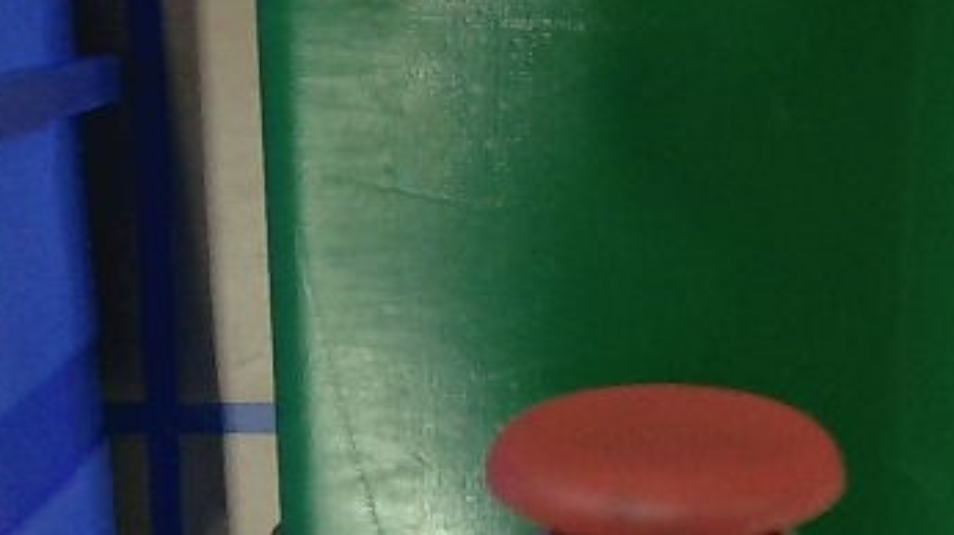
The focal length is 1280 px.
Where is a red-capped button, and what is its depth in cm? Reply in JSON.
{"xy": [660, 470], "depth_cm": 13.6}
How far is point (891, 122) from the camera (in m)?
0.306
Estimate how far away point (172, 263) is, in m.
0.387
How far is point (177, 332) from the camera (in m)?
0.392
